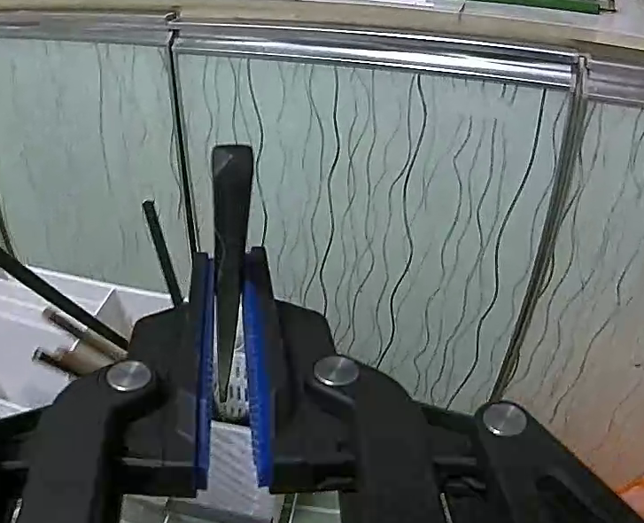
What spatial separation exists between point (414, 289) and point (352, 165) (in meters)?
0.17

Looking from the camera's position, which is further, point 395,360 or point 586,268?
point 395,360

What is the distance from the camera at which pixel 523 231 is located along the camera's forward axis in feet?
1.85

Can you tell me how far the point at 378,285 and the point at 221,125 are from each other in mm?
274

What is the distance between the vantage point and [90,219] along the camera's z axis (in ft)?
2.65

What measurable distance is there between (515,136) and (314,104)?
21.6cm

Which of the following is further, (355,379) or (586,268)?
(586,268)

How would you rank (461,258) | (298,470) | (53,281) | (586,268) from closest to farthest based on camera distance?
(298,470), (53,281), (586,268), (461,258)

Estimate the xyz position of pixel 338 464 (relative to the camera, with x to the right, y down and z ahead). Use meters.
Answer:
(0.003, 0.030, 0.076)

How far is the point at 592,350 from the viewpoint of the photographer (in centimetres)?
60.8

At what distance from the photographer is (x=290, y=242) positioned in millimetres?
687

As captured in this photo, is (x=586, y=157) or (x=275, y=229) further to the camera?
(x=275, y=229)

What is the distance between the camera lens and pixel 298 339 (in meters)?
0.10

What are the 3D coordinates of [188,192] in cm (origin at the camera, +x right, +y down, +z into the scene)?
(-17.6, -8.9, 69.9)

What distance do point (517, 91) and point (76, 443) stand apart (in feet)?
1.66

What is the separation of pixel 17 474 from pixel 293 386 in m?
0.05

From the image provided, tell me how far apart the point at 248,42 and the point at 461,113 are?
23.9 cm

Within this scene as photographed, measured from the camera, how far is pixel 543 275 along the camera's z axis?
0.57 metres

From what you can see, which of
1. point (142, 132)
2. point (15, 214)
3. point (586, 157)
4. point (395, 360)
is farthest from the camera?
point (15, 214)

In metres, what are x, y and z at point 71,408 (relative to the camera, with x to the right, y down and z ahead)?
(-0.036, 0.023, 0.073)

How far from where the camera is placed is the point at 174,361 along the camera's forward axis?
9.1cm

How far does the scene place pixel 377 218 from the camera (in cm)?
62.2

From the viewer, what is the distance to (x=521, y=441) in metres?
0.07
